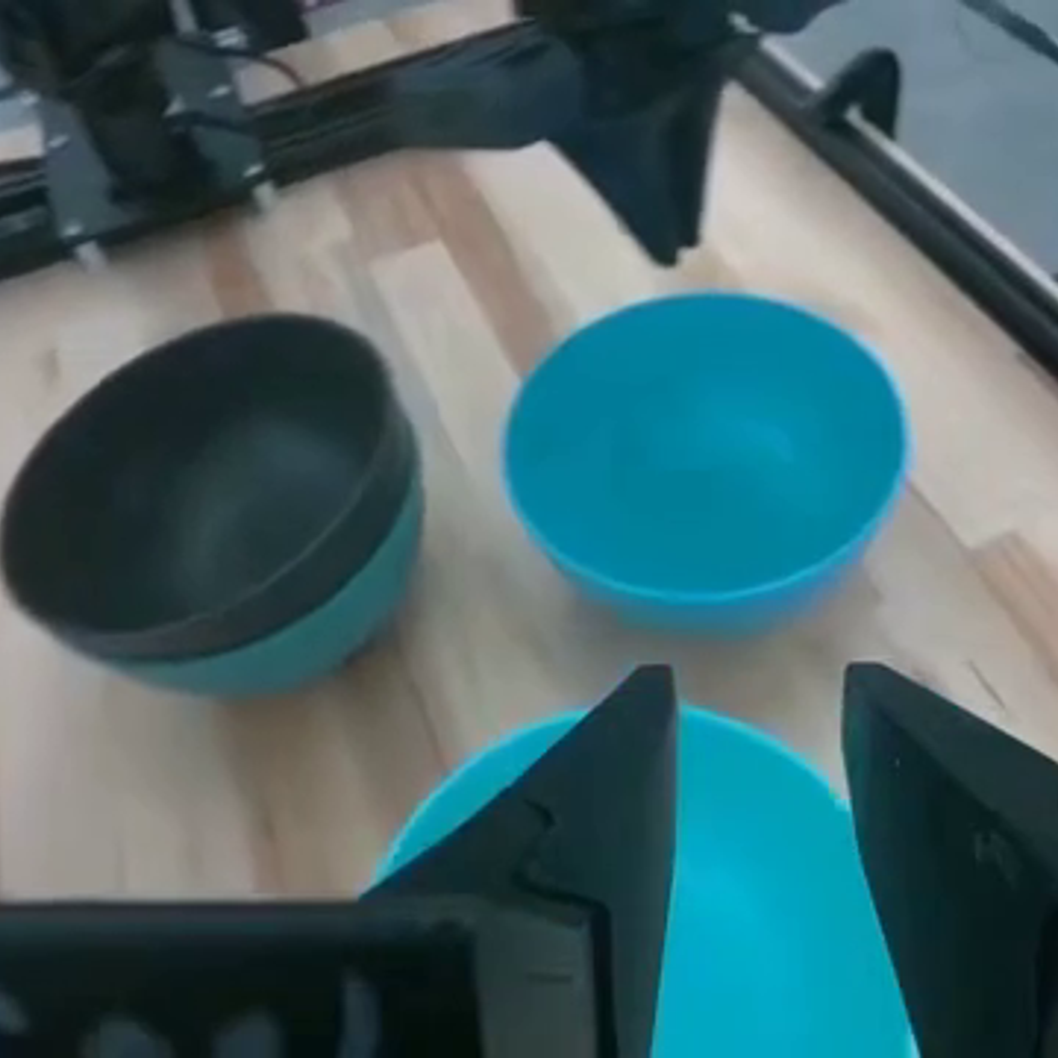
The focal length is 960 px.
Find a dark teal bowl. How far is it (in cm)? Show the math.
Position in the image: (283, 624)
Endpoints: (4, 504), (421, 504)
Size in the image = 421 - 4 = 417 px
Physical size ≈ 14.8 cm
Distance = focal length · physical size / size in the image = 960 · 14.8 / 417 = 34.1 cm
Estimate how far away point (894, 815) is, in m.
0.09
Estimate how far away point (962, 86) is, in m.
2.22
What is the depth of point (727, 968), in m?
0.30
